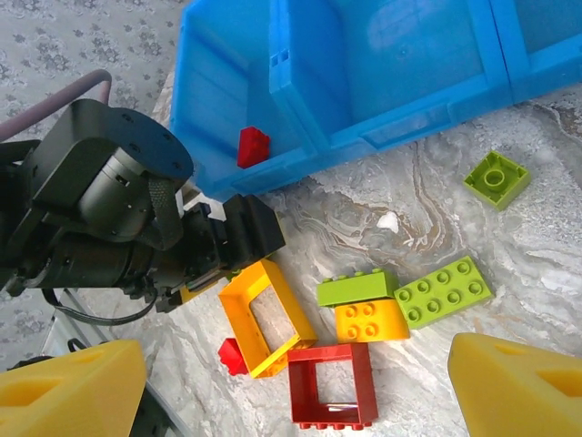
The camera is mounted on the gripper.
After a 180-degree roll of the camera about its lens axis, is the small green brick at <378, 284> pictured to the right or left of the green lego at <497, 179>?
right
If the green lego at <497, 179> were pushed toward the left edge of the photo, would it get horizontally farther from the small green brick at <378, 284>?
no
